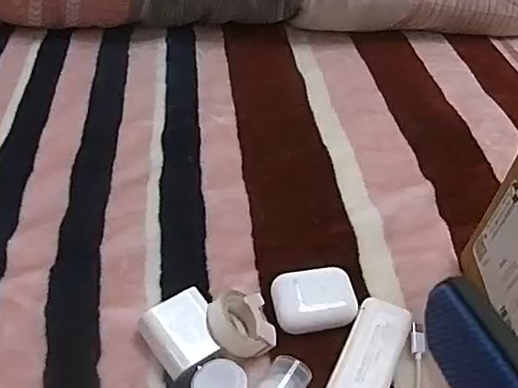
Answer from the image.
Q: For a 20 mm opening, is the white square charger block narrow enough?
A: No.
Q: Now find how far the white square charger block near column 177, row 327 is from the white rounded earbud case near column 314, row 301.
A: Just about 88 mm.
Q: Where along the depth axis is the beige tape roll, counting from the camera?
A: The depth is 311 mm.
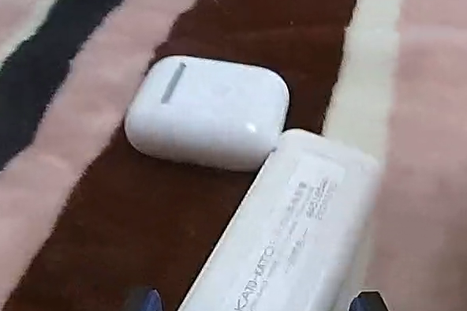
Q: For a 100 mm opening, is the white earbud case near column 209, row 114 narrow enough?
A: Yes.
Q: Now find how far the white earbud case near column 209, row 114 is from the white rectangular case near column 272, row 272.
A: Just about 60 mm.
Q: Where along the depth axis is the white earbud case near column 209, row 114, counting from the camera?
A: The depth is 155 mm.
